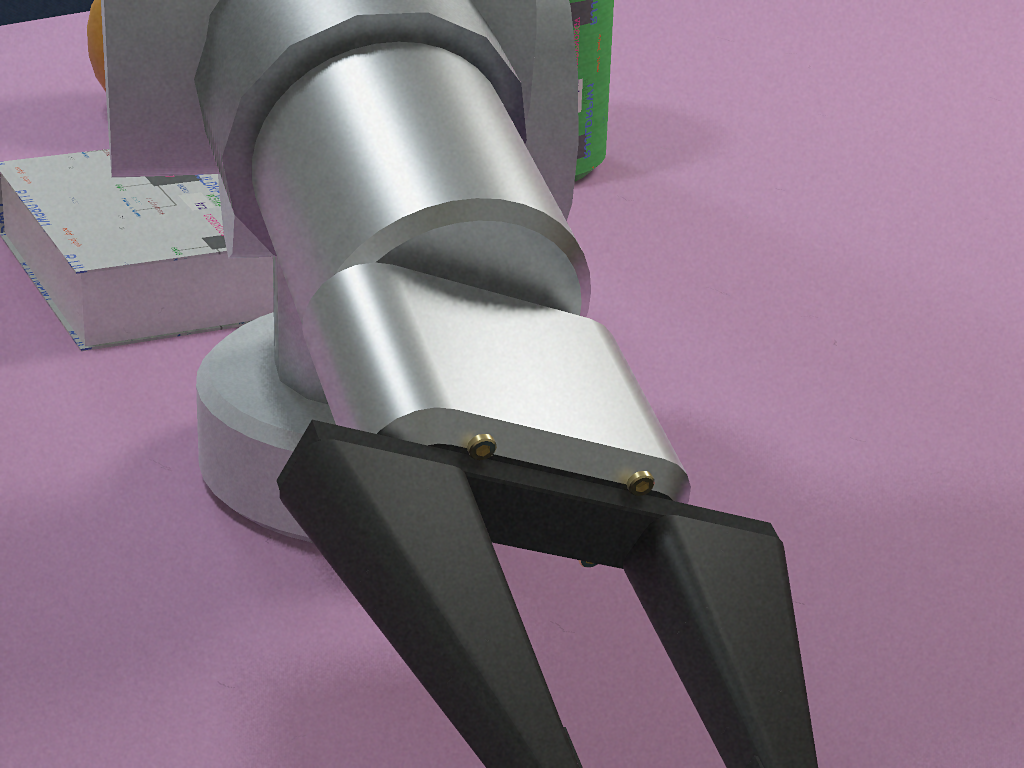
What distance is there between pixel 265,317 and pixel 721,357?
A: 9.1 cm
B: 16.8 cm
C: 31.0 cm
B

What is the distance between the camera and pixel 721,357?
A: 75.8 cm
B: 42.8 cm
A

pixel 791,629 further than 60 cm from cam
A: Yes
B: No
B

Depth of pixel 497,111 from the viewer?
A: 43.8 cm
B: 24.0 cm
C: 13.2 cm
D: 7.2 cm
A

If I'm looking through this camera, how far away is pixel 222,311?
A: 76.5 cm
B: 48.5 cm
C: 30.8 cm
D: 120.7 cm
A

